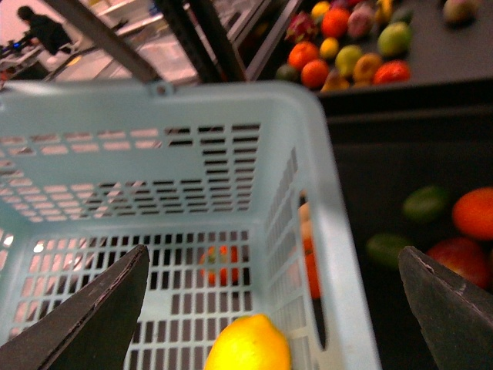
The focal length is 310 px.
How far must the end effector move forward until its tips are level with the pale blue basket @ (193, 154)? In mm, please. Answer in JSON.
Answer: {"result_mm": 196}
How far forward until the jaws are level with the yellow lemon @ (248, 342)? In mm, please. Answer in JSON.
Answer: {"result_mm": 84}
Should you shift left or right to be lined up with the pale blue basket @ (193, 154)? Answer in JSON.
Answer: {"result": "left"}
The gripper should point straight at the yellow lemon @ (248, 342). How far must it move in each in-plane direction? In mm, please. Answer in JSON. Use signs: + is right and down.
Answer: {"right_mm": -6, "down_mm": 174}
